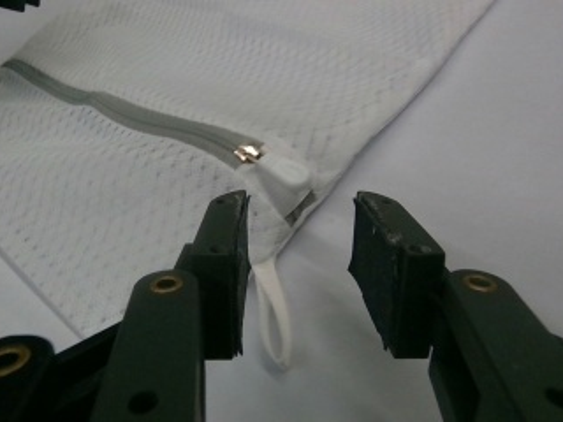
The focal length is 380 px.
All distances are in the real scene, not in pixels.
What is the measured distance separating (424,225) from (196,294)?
9.7 centimetres

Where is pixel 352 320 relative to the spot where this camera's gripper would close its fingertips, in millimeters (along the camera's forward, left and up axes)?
(11, -15, -27)

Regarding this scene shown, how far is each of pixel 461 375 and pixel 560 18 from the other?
8.80 inches

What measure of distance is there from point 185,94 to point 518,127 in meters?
0.172

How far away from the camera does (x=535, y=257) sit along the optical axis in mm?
122

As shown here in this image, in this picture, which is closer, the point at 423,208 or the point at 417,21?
the point at 423,208

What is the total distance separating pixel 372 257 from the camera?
89 millimetres

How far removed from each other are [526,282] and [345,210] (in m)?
0.063

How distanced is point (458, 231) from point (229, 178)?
3.63 inches

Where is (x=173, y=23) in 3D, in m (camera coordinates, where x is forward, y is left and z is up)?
(0.292, 0.083, 0.144)

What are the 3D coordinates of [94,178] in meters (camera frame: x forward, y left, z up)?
(0.191, 0.094, 0.016)

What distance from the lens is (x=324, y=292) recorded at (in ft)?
0.429

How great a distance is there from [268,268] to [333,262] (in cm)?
2.3

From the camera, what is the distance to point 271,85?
215mm

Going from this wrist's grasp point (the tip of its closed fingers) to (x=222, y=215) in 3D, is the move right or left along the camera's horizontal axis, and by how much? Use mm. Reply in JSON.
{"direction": "left", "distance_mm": 22}

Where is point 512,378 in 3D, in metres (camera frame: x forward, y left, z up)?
(0.051, -0.031, -0.022)

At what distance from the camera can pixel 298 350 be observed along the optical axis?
121mm

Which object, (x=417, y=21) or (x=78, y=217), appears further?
(x=417, y=21)

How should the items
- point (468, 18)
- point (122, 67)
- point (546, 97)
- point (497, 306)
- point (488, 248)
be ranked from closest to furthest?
point (497, 306)
point (488, 248)
point (546, 97)
point (468, 18)
point (122, 67)

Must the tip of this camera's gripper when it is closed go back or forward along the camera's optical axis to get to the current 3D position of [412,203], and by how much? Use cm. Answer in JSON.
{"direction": "forward", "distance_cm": 3.3}

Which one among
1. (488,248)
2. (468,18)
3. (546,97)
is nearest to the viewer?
(488,248)

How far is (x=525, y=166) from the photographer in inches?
5.74

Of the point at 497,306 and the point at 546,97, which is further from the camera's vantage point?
the point at 546,97

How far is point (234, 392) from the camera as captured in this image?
0.117 metres

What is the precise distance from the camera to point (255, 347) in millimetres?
124

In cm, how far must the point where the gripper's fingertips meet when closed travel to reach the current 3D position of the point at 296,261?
2.9

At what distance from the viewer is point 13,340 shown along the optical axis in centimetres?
6.0
